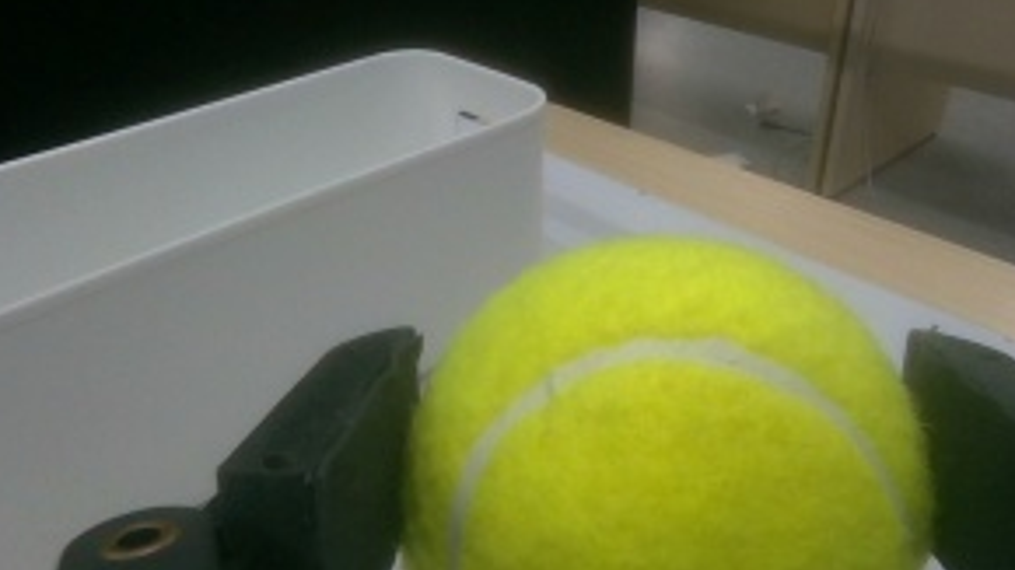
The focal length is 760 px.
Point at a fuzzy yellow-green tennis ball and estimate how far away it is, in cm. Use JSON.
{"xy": [670, 494], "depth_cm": 7.1}
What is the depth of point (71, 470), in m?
0.209
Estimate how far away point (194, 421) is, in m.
0.230
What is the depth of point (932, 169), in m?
1.985
